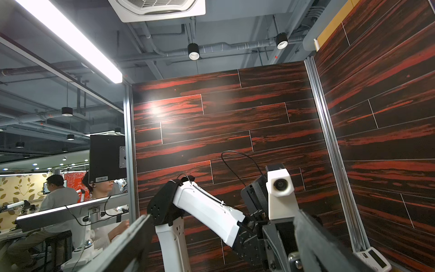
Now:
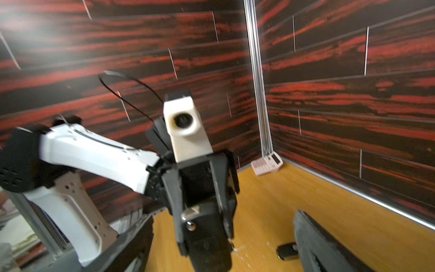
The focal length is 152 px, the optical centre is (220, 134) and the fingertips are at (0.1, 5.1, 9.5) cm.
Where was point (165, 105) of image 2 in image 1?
[268, 172]
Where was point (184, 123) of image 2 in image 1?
[281, 186]
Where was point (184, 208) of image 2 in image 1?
[286, 253]
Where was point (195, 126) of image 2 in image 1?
[289, 190]
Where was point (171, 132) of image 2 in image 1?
[271, 192]
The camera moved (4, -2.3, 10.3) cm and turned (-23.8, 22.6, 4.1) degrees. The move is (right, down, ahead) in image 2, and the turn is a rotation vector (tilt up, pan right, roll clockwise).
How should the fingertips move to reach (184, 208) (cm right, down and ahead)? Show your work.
Match in image 1: (286, 253)
Lens distortion: small, but non-square pixels can throw off triangulation
Estimated depth ≈ 13.8 cm
Right of the camera ≈ -3.3 cm
Down from the camera ≈ 6.3 cm
From the fingertips = (right, down, depth) − fingertips = (-3.3, 6.3, 13.8) − (0.1, 5.1, 9.5) = (-3.4, 1.2, 4.3) cm
Would closing now pinch that exact spot? no
